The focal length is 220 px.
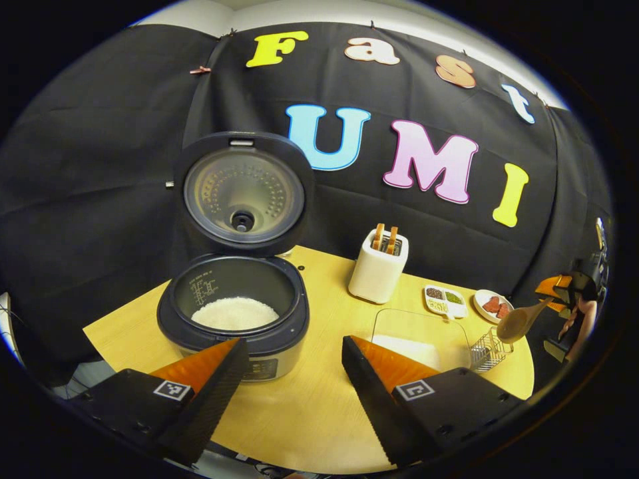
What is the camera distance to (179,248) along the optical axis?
917 millimetres

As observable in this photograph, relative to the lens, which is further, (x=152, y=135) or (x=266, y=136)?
(x=152, y=135)

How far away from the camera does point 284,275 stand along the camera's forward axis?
0.363 metres

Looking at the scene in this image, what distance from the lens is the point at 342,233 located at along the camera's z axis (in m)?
0.824

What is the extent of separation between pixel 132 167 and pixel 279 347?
0.904 m

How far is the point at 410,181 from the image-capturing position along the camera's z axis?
706 mm

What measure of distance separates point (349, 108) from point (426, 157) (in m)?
0.354

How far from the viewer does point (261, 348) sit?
213mm

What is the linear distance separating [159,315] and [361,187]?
742 mm

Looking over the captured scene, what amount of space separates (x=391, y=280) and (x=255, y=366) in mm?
406

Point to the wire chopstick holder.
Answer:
(489, 348)

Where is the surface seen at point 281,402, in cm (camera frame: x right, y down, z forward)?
(-5.1, 29.8, 24.0)

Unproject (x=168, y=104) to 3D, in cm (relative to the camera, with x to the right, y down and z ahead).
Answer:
(-64.7, -71.1, 57.7)

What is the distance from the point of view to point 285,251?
40.8 centimetres

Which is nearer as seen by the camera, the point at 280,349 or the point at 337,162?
the point at 280,349

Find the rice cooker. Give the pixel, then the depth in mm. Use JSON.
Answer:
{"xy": [233, 317], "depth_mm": 338}

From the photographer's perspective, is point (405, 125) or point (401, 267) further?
point (405, 125)

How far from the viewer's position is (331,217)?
816mm

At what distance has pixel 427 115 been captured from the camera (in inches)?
23.27
